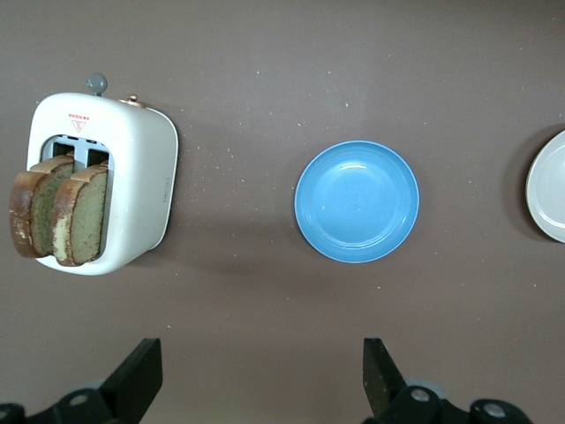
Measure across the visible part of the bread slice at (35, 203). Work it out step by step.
Real span ≈ 10.6 cm
Edges: (23, 255), (47, 160)
Apparent span = √((47 − 23)² + (255 − 160)²) = 98 px
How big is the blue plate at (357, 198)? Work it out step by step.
Real span ≈ 19.9 cm
Edges: (295, 201), (418, 201)
Apparent span = 418 − 295 = 123 px
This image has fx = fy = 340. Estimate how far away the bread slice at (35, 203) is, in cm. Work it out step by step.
Depth = focal length × real span ÷ apparent span = 340 × 10.6 ÷ 98 = 36.8 cm
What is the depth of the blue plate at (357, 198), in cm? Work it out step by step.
Depth = focal length × real span ÷ apparent span = 340 × 19.9 ÷ 123 = 55.0 cm
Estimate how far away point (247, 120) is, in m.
0.548
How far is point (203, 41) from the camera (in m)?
0.527
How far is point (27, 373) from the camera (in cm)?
63.7
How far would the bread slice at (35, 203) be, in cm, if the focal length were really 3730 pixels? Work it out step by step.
Depth = focal length × real span ÷ apparent span = 3730 × 10.6 ÷ 98 = 403.4 cm
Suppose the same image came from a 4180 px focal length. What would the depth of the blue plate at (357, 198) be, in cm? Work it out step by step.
Depth = focal length × real span ÷ apparent span = 4180 × 19.9 ÷ 123 = 676.3 cm
